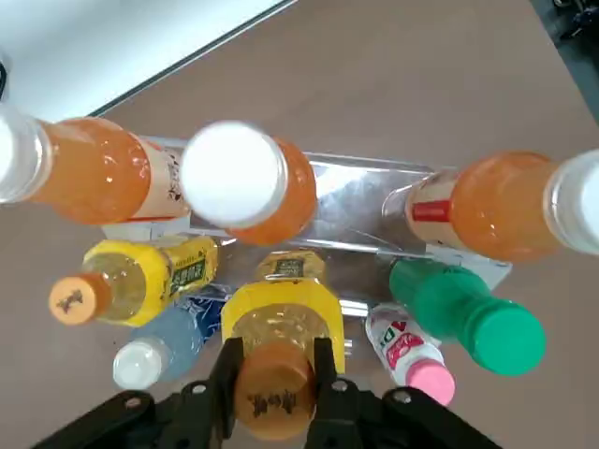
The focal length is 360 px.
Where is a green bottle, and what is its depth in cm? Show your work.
Location: (447, 299)
Edges: (450, 341), (485, 283)
Apparent size = sqrt((485 - 450)^2 + (341 - 283)^2) = 68 px
Actual size: about 5.2 cm
Distance from the camera = focal length * actual size / apparent size = 360 * 5.2 / 68 = 27.5 cm
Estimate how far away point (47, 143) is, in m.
0.153
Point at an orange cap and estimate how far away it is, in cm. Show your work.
Location: (80, 296)
Edges: (74, 276), (85, 322)
Apparent size = sqrt((85 - 74)^2 + (322 - 276)^2) = 47 px
Actual size: about 2.8 cm
Distance from the camera = focal length * actual size / apparent size = 360 * 2.8 / 47 = 21.4 cm
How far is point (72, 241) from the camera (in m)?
0.528
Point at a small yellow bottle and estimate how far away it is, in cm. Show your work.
Location: (127, 281)
Edges: (130, 242), (136, 325)
Apparent size = sqrt((136 - 130)^2 + (325 - 242)^2) = 83 px
Actual size: about 6.0 cm
Distance from the camera = focal length * actual size / apparent size = 360 * 6.0 / 83 = 26.0 cm
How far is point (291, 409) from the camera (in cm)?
12.2
